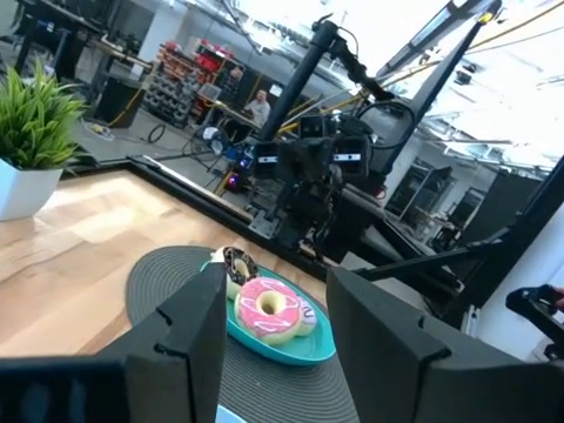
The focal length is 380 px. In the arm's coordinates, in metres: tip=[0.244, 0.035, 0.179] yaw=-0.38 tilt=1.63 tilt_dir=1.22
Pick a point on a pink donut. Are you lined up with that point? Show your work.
Pink donut: pixel (269, 308)
Going straight down, the gripper lands: below the image
Error right in the image ~ 0.110 m
Error up in the image ~ 0.339 m
Image right, in the arm's axes = (cos(yaw), sin(yaw)) = (cos(-0.38), sin(-0.38)) = (0.929, -0.371)
Image up, in the arm's axes = (-sin(yaw), cos(yaw)) = (0.371, 0.929)
Move = error right * image right + error up * image up = 0.110 * (0.929, -0.371) + 0.339 * (0.371, 0.929) = (0.228, 0.274) m
Target = tip + move = (0.244, 0.035) + (0.228, 0.274) = (0.472, 0.309) m
Length of the move = sqrt(0.228**2 + 0.274**2) = 0.356 m
Lined up (within 0.02 m)? 0.356 >= 0.02, so no
